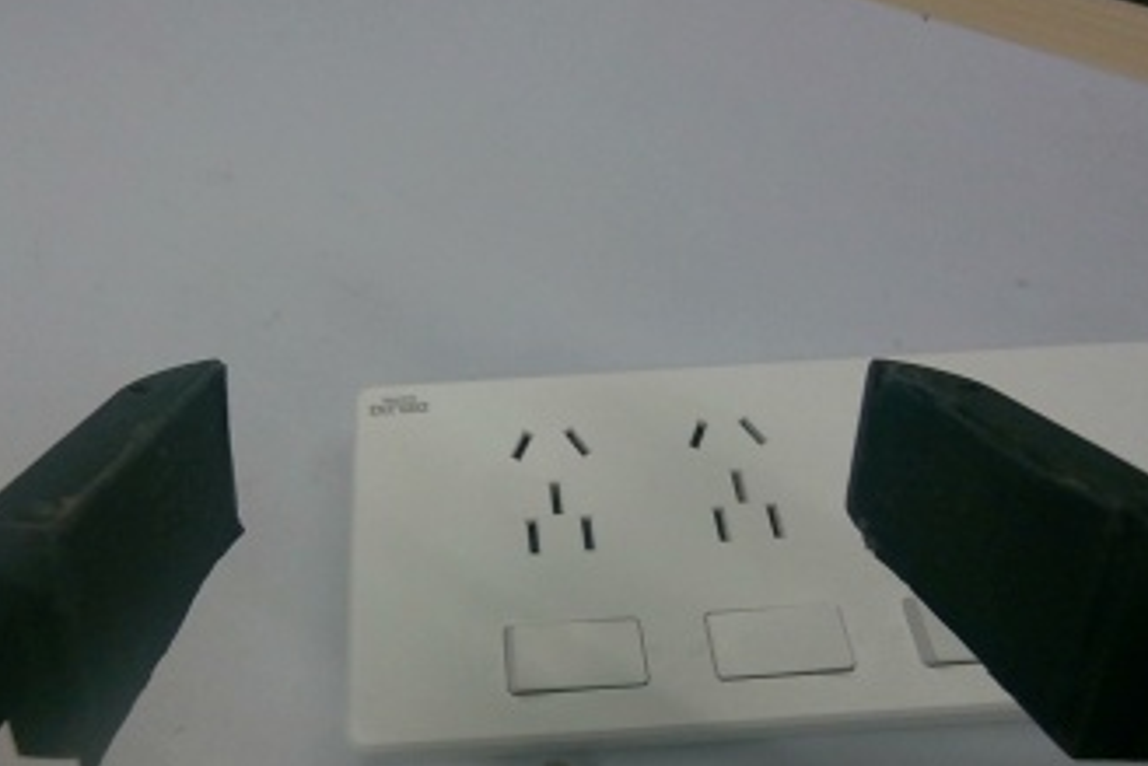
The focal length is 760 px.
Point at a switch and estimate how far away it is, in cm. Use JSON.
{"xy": [575, 655], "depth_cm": 16.2}
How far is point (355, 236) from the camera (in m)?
0.26
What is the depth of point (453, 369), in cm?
23.0
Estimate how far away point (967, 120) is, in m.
0.28
